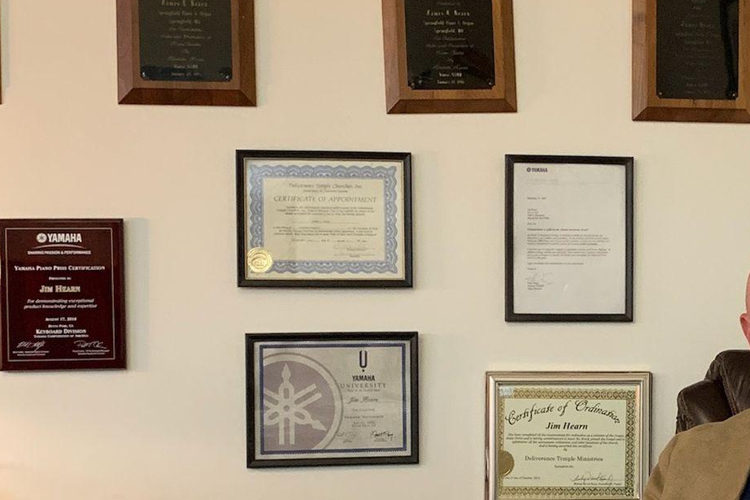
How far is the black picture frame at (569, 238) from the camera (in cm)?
299.4
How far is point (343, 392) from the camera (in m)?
2.920
